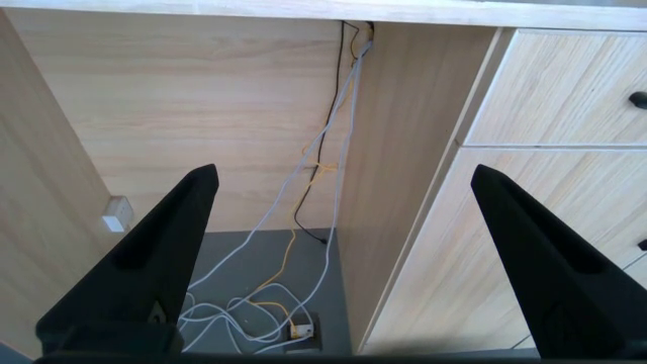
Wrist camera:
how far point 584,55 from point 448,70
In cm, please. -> 12.9 cm.
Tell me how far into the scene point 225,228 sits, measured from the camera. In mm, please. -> 1252 mm.
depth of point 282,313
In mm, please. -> 1086 mm.
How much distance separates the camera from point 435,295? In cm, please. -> 64.8 cm.
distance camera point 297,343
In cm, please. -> 104.4 cm.
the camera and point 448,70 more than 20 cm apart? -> Yes.
